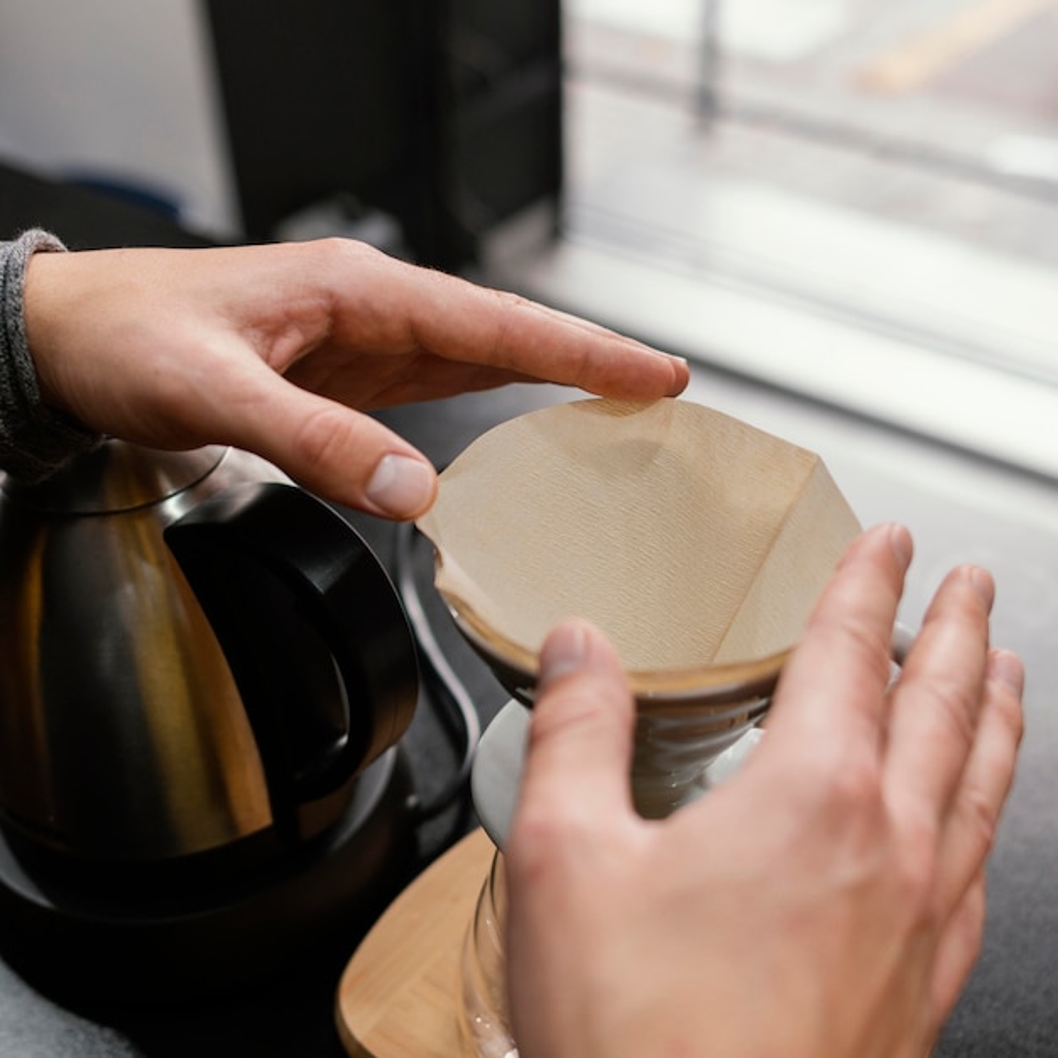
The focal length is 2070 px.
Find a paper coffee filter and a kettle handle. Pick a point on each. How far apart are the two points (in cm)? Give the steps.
Paper coffee filter: at (638, 534), depth ≈ 57.1 cm
Kettle handle: at (301, 634), depth ≈ 59.2 cm
Offset across the image ≈ 9.9 cm
Depth offset = 59.2 - 57.1 = 2.1 cm
Total distance = √(offset across the image² + depth offset²) = √(9.9² + 2.1²) = 10.1 cm
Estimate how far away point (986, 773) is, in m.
0.513
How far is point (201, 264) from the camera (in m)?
0.615
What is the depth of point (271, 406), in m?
0.559
